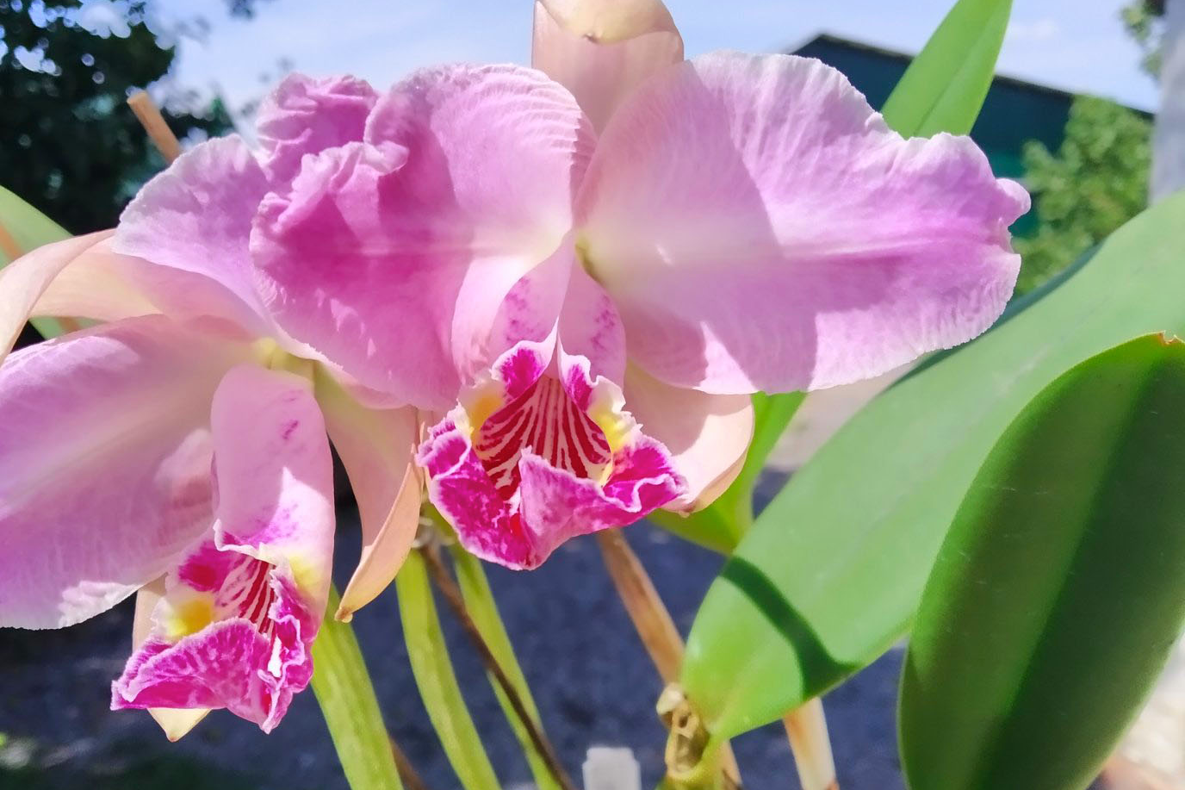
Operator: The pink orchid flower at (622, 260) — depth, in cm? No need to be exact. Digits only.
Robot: 25
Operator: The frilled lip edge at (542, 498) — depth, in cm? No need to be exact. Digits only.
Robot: 22
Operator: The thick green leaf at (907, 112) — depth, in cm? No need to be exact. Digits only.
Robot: 33
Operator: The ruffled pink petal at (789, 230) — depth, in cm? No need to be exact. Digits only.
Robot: 23
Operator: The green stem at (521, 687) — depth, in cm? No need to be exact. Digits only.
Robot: 37
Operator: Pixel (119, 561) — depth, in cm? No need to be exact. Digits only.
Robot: 25
